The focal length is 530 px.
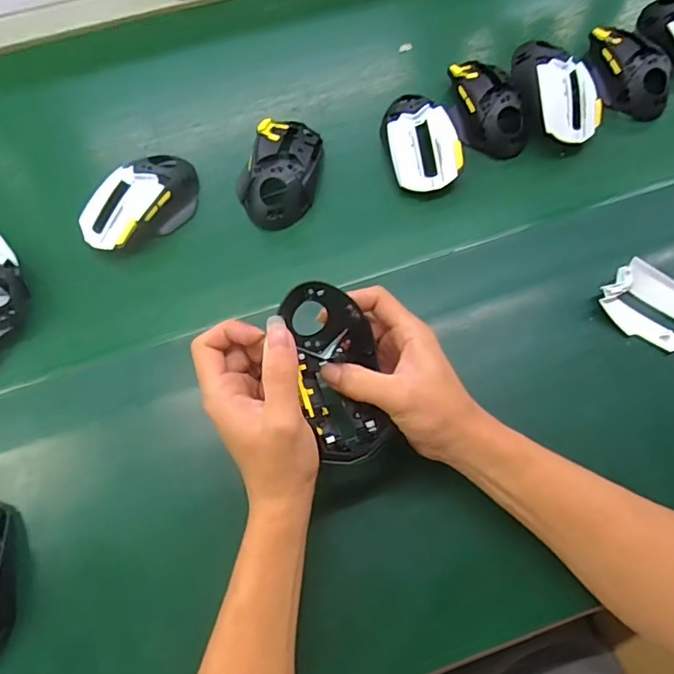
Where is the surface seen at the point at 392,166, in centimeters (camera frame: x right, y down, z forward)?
(5.3, -16.3, 50.5)

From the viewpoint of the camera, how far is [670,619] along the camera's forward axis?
1.077 ft

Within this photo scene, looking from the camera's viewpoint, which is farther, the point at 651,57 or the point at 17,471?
the point at 651,57

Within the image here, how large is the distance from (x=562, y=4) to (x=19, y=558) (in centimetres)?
110.7

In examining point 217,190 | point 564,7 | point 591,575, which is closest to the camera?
point 591,575

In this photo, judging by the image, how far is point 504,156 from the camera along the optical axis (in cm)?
51.5

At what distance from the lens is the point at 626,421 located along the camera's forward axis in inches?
17.42

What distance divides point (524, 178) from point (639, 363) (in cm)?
20.9

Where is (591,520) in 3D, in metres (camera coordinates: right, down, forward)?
(0.165, 0.119, 0.343)

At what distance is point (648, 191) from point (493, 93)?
6.81 inches

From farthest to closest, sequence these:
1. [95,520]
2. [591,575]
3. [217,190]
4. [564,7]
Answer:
[564,7]
[217,190]
[95,520]
[591,575]

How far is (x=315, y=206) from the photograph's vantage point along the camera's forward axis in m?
0.523

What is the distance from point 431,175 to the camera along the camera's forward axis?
0.492 metres

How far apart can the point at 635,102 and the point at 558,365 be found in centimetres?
29.1

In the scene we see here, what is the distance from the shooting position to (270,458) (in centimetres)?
31.8

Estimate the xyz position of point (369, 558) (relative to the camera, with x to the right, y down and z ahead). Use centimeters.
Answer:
(2.4, 16.7, 39.8)

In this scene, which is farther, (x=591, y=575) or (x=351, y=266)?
(x=351, y=266)

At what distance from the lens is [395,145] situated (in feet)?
1.637

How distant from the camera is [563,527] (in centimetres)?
34.7

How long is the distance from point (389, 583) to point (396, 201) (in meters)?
0.339

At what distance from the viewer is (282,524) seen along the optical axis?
12.79 inches

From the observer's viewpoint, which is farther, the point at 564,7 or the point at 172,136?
the point at 564,7

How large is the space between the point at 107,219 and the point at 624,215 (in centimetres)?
47.3
